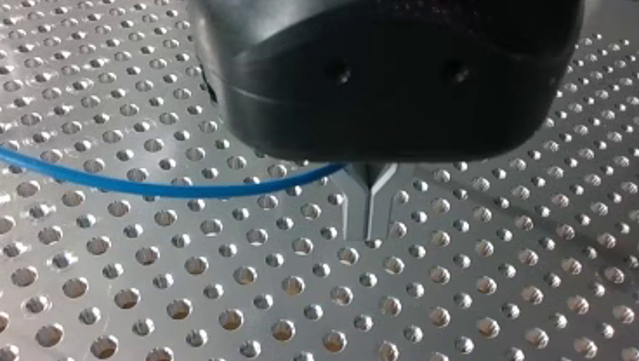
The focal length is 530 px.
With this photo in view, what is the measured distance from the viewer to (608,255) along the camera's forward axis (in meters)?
0.237

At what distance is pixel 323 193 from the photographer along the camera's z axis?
0.242 metres

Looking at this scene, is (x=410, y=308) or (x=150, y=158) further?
(x=150, y=158)

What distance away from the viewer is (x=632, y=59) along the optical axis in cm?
35.3

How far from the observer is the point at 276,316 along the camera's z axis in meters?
0.199

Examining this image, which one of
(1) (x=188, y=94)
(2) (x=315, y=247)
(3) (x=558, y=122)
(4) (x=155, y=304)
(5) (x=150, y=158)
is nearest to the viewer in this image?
(4) (x=155, y=304)

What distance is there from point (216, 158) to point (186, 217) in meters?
0.037

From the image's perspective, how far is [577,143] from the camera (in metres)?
0.289

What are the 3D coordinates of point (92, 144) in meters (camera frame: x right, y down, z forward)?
(-0.104, -0.016, 0.246)

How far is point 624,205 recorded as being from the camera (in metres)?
0.260

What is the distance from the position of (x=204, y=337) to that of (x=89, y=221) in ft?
0.237

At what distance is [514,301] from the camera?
21.5 cm

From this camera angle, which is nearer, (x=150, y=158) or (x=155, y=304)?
(x=155, y=304)

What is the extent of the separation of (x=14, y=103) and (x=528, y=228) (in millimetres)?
251

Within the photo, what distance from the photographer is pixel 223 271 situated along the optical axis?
8.23 inches

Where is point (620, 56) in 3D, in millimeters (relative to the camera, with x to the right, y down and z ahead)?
(201, -83, 355)

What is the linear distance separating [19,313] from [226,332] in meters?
0.073

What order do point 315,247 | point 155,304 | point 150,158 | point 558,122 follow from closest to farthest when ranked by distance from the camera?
1. point 155,304
2. point 315,247
3. point 150,158
4. point 558,122

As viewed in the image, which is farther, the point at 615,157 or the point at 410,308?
the point at 615,157

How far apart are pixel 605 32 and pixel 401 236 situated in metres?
0.253

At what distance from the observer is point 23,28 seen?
0.971 feet

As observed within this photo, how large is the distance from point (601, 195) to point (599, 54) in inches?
5.34

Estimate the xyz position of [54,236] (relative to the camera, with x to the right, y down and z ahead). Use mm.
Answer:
(-106, 23, 212)
